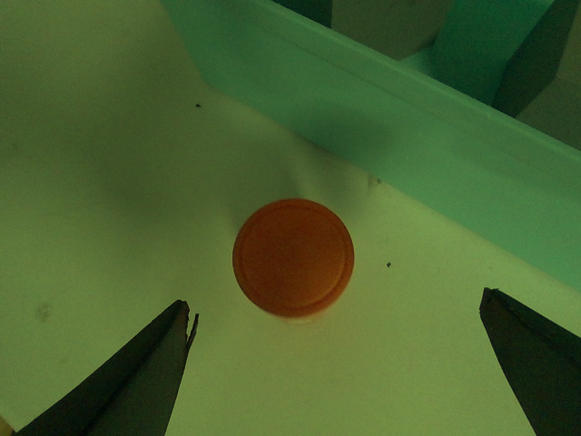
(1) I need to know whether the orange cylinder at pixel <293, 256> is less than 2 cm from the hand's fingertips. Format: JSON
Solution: {"answer": false}
